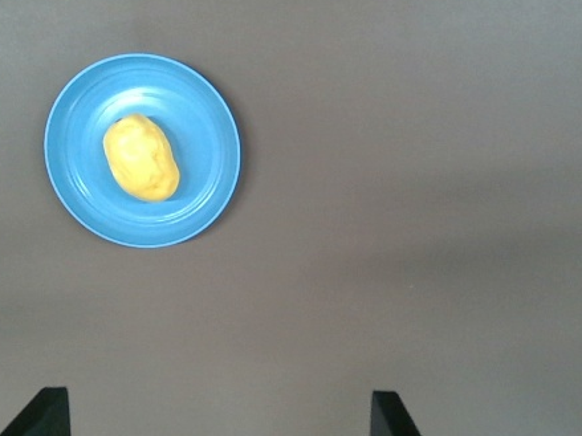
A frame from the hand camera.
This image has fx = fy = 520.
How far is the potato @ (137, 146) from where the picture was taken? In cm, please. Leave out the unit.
49.6
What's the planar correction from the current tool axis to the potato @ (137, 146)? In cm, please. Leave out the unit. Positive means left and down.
[+10.4, -8.7]
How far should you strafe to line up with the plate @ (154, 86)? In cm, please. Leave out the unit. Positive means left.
+9.2
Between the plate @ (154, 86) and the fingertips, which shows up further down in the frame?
the fingertips
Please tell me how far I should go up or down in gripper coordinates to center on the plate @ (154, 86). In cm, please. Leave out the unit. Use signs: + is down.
-14.8
